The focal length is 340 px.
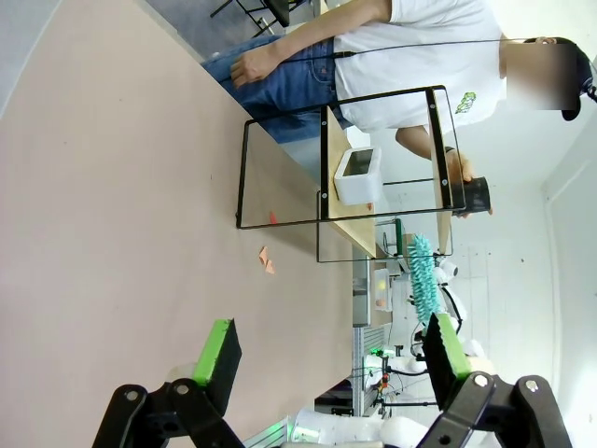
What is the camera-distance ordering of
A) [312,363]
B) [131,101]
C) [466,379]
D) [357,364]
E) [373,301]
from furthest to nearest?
1. [373,301]
2. [357,364]
3. [312,363]
4. [131,101]
5. [466,379]

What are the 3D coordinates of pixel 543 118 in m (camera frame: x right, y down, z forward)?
(1.938, -0.880, 2.071)

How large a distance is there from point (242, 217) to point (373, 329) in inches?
80.10

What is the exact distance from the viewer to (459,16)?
572 millimetres

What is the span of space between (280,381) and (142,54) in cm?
63.1

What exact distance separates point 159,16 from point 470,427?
199.7 cm

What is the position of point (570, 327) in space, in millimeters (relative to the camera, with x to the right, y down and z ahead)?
(2627, 947, 2401)

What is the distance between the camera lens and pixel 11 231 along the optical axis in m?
0.210

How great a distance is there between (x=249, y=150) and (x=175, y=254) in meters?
0.274

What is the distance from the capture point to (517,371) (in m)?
2.775

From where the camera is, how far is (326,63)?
69.8cm

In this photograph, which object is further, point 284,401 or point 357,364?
point 357,364

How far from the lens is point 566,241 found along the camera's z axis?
2593 millimetres

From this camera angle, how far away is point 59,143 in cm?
25.9

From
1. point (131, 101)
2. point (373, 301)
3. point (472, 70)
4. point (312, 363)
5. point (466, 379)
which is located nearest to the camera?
point (466, 379)

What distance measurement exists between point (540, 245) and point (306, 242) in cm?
334.7

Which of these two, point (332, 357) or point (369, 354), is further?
point (369, 354)

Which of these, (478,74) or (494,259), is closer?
(478,74)

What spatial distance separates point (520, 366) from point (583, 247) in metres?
1.381

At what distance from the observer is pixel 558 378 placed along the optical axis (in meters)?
2.481

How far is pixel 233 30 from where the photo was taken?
2.241 metres

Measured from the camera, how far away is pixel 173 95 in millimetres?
420

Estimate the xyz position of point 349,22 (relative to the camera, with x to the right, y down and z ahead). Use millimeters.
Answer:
(108, -441, 624)
